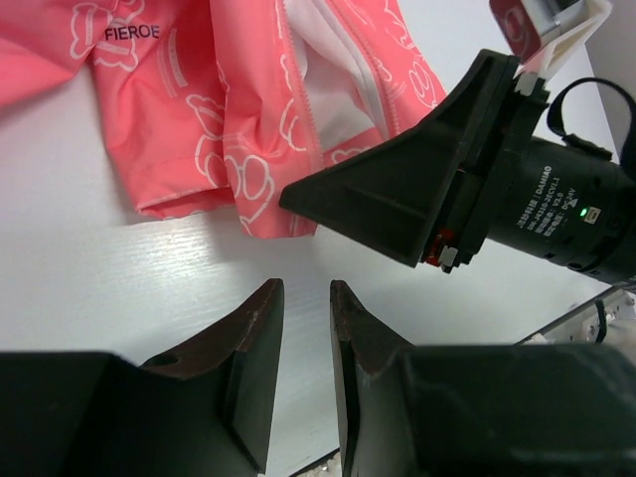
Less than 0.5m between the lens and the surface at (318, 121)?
Yep
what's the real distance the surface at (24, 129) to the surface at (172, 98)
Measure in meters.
0.084m
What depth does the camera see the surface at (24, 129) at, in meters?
0.219m
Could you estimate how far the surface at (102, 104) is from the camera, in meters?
0.234m
